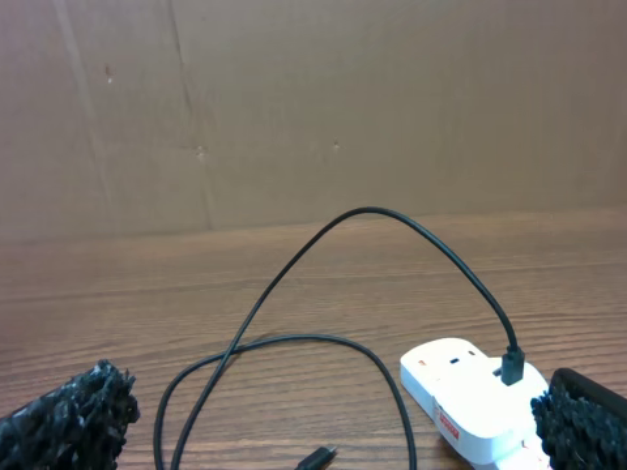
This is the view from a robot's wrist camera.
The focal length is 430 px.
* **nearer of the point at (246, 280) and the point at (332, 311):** the point at (332, 311)
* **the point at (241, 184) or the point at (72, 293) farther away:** the point at (241, 184)
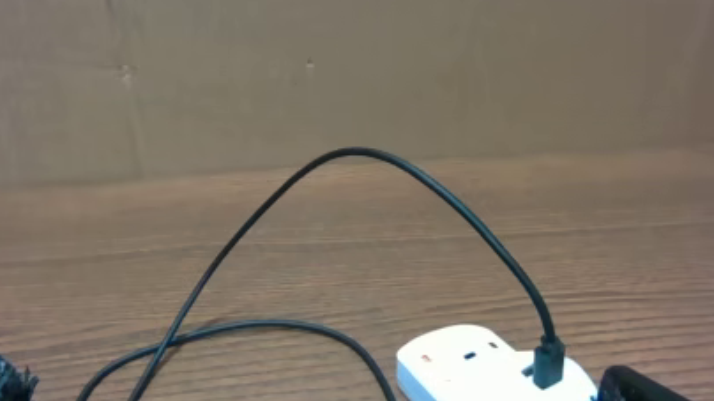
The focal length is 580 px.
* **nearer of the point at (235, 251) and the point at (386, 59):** the point at (235, 251)
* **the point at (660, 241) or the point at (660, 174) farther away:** the point at (660, 174)
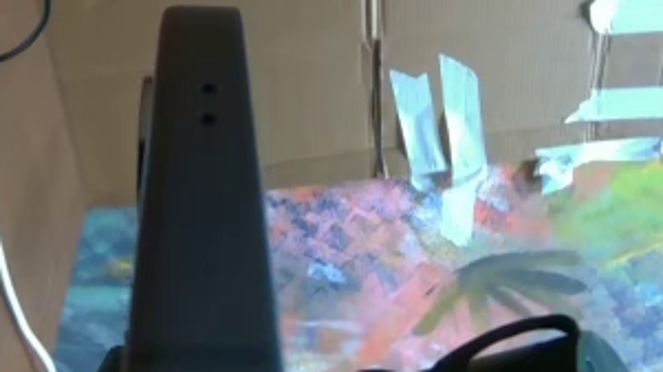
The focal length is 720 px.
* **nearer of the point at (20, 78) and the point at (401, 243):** the point at (20, 78)
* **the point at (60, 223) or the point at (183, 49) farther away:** the point at (60, 223)
